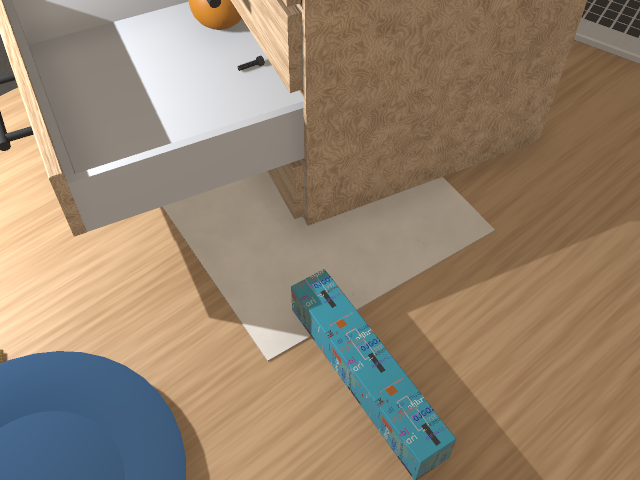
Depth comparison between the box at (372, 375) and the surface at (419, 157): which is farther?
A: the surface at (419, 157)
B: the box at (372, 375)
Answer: A
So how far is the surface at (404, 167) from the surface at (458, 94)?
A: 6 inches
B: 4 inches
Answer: B
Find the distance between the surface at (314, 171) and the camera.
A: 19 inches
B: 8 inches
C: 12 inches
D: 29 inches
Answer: D
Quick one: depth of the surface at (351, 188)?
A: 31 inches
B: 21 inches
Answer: A
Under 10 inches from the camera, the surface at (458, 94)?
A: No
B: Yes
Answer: A
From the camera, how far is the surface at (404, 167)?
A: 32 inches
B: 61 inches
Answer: A
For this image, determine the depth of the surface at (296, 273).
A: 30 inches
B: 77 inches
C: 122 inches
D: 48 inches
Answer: A
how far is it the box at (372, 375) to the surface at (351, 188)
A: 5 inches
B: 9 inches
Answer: B
